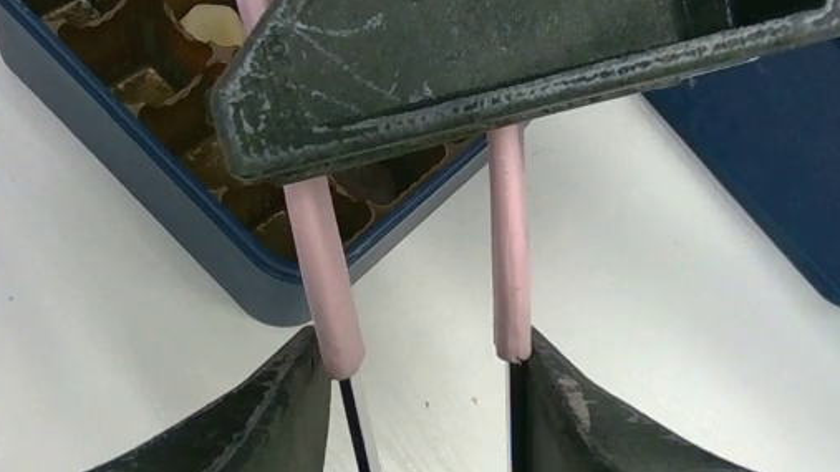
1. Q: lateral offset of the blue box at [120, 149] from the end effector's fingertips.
109 millimeters to the left.
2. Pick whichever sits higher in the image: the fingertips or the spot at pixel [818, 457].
The fingertips.
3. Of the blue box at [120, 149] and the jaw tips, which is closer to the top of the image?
The blue box at [120, 149].
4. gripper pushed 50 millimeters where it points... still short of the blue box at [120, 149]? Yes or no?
Yes.
